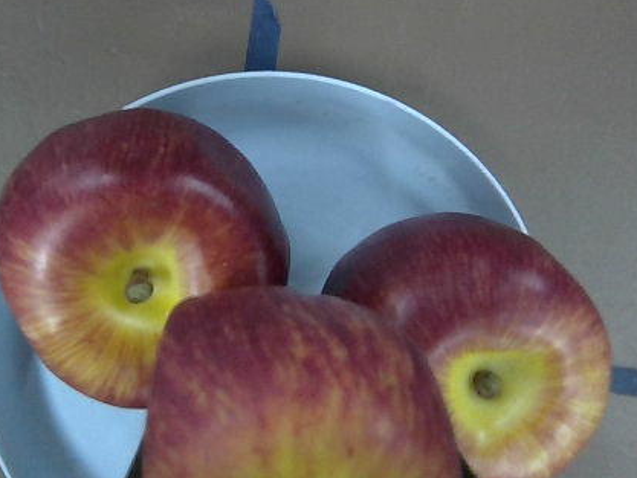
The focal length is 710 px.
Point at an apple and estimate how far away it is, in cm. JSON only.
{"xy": [135, 213], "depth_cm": 16.5}
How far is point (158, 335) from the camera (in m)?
0.170
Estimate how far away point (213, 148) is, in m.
0.178
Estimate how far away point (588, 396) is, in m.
0.175
